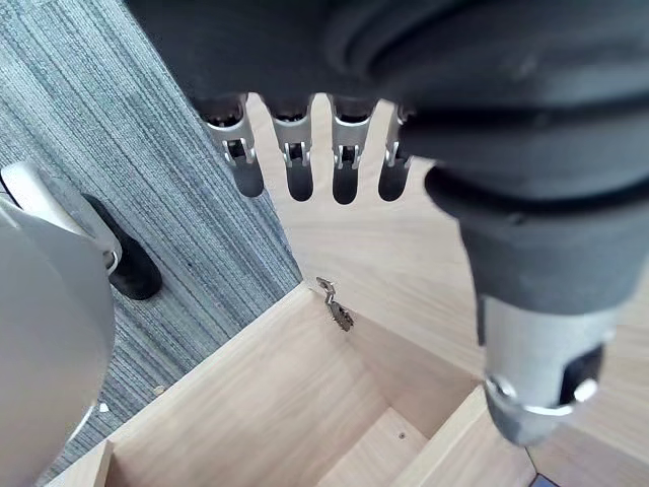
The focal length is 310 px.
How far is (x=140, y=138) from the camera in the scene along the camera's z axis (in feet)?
1.615

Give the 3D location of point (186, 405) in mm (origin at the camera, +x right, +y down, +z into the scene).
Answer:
(-244, 252, 508)

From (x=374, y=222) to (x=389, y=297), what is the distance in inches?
3.42

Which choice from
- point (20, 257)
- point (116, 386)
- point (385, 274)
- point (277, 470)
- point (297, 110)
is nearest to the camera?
point (297, 110)

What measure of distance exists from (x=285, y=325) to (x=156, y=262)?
0.244 m

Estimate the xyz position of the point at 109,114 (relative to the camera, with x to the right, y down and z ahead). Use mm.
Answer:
(-345, -212, 472)

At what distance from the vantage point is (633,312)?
0.130 m

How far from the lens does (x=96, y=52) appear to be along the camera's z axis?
457 millimetres

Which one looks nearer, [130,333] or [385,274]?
[385,274]

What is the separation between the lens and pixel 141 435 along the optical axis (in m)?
0.485

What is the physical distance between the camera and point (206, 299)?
0.560 meters

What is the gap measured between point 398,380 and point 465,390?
0.197m

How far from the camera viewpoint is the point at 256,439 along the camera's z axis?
55.7 cm

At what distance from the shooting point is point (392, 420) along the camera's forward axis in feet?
2.099

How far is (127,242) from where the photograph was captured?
1.628 ft

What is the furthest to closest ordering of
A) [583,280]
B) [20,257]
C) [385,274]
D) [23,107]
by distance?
1. [23,107]
2. [385,274]
3. [20,257]
4. [583,280]

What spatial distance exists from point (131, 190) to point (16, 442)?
1.390ft

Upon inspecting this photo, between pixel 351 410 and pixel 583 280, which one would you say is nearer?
pixel 583 280

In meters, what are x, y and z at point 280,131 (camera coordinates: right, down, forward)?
(-0.024, -0.055, 0.140)

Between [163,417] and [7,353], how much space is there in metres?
0.430

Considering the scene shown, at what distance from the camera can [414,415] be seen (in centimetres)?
53.5

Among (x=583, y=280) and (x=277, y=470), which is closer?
(x=583, y=280)

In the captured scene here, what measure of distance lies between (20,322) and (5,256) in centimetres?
3.5
